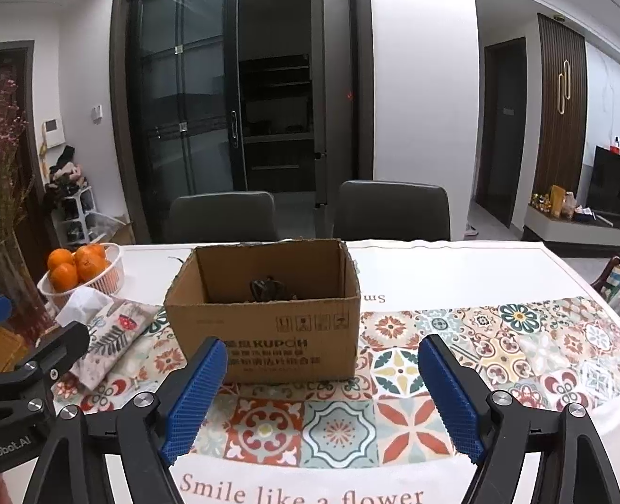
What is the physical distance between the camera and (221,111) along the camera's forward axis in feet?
4.811

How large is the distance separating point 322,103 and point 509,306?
1.477m

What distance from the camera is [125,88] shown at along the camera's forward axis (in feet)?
4.449

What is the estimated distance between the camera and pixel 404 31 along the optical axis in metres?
1.098

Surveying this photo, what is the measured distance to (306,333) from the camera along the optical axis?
32.6 cm

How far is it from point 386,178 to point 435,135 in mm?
363

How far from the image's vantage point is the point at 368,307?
1.706 feet

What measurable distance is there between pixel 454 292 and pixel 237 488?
51.4 centimetres

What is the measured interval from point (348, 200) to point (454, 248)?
1.209 ft

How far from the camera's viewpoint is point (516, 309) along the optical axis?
468 millimetres

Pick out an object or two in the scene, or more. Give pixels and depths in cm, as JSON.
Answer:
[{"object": "floral cloth", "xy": [113, 337], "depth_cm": 39.4}]

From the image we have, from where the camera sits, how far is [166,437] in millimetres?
66

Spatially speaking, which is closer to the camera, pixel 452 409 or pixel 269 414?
pixel 452 409

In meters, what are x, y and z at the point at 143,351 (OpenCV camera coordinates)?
(-0.292, 0.170, 0.426)

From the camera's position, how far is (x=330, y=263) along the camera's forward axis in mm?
446

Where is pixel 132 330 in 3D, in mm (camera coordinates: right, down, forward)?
(-315, 134, 431)

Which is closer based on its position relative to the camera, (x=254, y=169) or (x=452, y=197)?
(x=452, y=197)

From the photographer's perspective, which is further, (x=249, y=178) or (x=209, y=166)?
(x=249, y=178)
